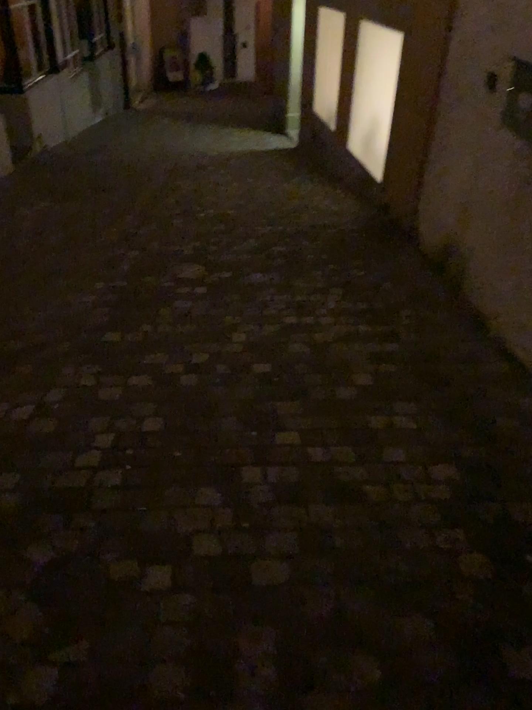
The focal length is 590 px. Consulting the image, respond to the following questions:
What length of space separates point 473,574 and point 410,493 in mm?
337

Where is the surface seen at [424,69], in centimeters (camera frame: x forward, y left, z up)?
(413, -112, 195)

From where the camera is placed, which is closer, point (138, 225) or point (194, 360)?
point (194, 360)

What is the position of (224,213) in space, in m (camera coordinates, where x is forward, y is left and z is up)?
(4.81, 0.33, 1.09)

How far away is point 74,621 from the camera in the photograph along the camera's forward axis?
1402 millimetres

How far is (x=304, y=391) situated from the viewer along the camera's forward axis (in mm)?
2375

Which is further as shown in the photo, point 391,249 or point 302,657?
point 391,249

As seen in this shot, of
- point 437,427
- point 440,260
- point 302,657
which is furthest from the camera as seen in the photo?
point 440,260

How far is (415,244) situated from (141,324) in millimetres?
2178

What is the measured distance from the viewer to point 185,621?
142 centimetres

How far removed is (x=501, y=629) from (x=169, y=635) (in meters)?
0.79

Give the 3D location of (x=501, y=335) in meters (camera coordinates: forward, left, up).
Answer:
(2.79, -1.12, 0.06)

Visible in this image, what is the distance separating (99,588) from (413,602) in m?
0.79

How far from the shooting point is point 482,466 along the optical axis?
6.48ft

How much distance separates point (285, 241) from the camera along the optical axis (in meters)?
4.11

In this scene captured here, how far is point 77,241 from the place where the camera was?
13.1 feet

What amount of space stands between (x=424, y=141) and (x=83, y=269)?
8.56 ft

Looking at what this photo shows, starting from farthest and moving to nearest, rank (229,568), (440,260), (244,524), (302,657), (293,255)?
(293,255)
(440,260)
(244,524)
(229,568)
(302,657)

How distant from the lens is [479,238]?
2873 mm

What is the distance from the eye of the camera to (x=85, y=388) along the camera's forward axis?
236 centimetres

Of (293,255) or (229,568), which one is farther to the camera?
(293,255)

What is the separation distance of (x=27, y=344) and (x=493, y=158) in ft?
7.72

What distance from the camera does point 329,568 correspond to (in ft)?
5.13
